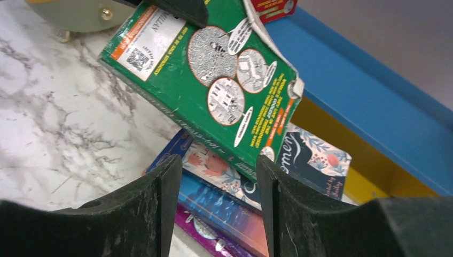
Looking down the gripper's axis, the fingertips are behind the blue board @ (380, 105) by 7.4 in.
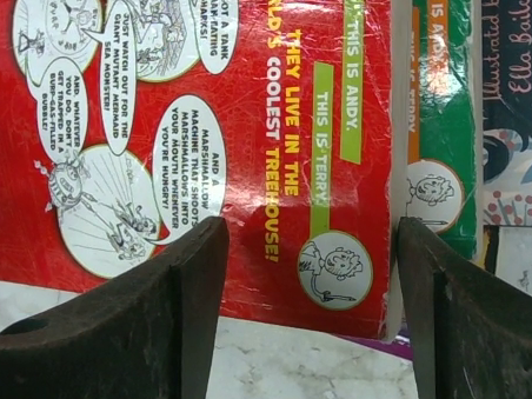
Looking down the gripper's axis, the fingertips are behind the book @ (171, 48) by 2.1 in.
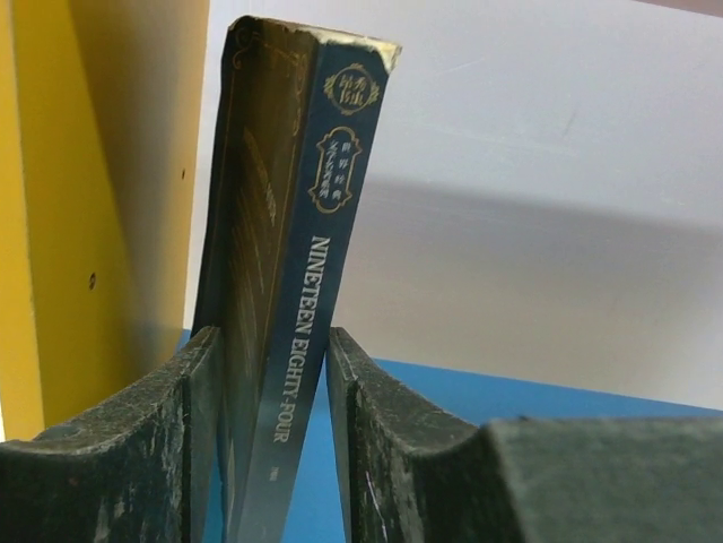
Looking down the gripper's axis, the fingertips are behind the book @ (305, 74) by 0.3 in.
